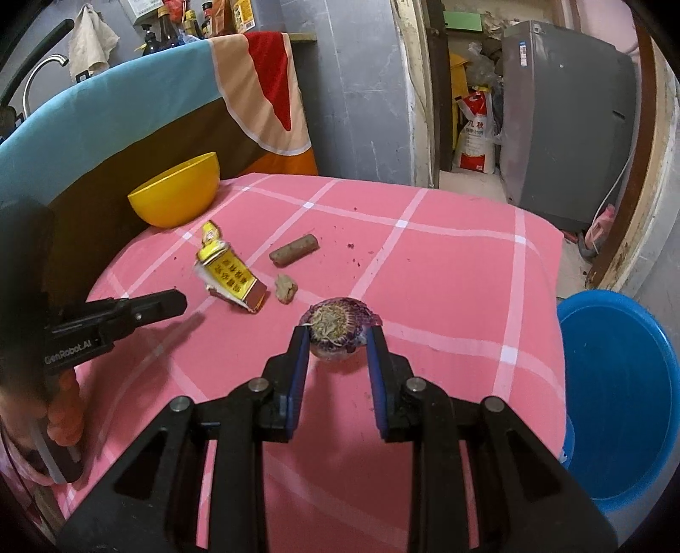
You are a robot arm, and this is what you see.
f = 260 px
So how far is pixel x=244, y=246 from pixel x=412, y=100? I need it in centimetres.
51.8 centimeters
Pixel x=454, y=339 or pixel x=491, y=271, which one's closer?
pixel x=454, y=339
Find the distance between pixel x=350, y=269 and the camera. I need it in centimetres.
19.6 centimeters
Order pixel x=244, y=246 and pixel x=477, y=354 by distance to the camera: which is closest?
pixel x=477, y=354
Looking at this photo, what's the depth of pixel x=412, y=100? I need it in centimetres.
49.1 centimeters
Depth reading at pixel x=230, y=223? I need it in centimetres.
26.8 centimeters
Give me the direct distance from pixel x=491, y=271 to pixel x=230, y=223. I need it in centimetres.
25.4 centimeters
